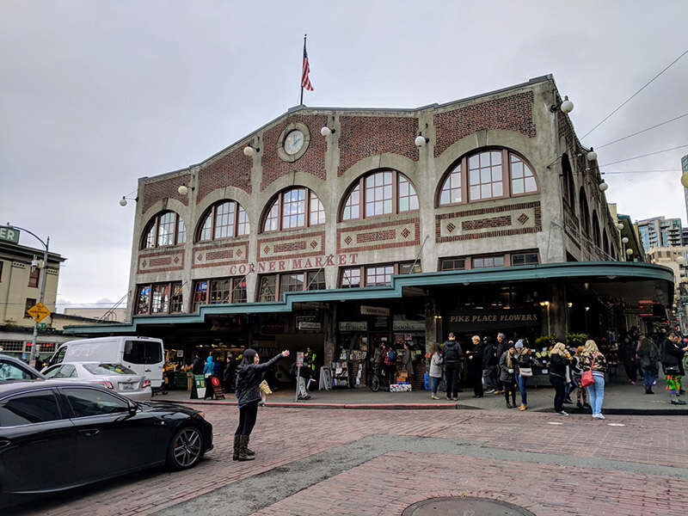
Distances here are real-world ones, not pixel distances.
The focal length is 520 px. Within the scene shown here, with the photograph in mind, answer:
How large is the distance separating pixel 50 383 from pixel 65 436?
0.83 metres

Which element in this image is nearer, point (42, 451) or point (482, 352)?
point (42, 451)

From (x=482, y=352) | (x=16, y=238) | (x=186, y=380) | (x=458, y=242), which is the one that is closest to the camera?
(x=482, y=352)

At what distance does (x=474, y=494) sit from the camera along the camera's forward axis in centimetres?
583

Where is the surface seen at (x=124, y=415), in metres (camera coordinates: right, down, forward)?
(-2.93, 2.11, 6.93)

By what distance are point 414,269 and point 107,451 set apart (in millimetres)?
14073

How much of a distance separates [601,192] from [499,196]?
45.5 feet

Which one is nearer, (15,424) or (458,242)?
(15,424)

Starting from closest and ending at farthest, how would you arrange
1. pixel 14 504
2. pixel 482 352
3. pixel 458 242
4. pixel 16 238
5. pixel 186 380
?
pixel 14 504 → pixel 482 352 → pixel 458 242 → pixel 186 380 → pixel 16 238

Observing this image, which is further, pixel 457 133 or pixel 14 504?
pixel 457 133

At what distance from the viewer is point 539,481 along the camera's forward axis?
6.35 metres

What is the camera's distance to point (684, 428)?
978cm

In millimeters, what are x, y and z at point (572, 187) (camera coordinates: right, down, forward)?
(8621, -2646, 19609)

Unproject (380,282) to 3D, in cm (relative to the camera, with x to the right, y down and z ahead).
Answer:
(141, 95, 2009)

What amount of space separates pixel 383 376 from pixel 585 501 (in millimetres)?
13023

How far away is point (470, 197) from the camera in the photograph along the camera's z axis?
1864 centimetres

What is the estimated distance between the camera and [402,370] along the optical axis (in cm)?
1870

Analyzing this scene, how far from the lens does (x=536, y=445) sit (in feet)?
27.9

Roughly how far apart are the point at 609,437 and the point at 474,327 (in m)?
8.99

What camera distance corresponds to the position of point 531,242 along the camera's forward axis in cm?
1711

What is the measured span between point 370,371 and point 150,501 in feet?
47.4

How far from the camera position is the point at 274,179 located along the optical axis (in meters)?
23.6

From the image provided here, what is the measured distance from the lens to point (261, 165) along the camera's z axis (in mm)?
24234
